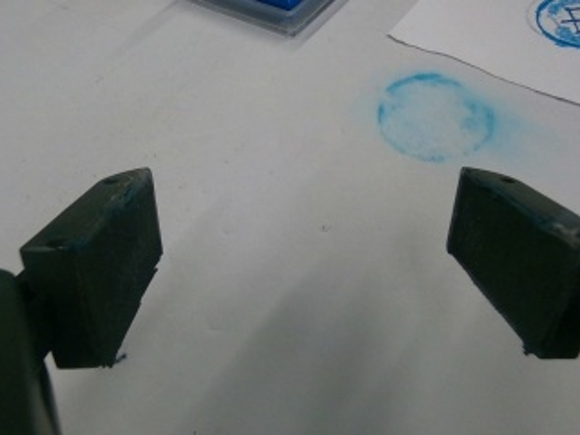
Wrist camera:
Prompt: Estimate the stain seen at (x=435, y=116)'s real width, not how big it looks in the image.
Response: About 1.8in

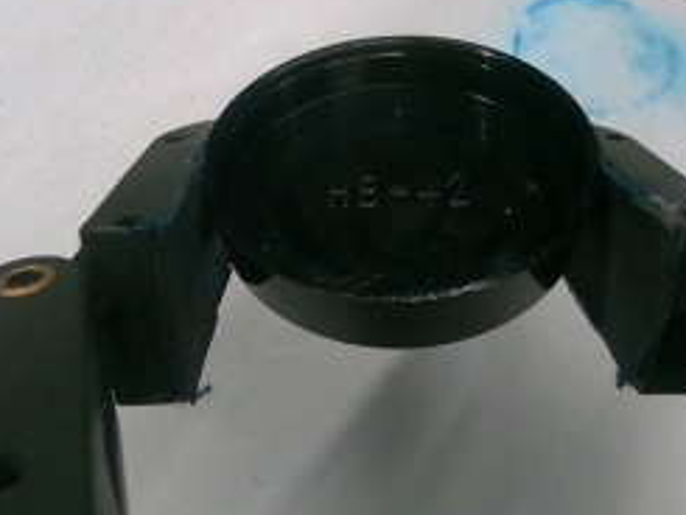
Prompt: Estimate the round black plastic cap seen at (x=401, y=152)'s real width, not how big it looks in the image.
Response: About 2.3in

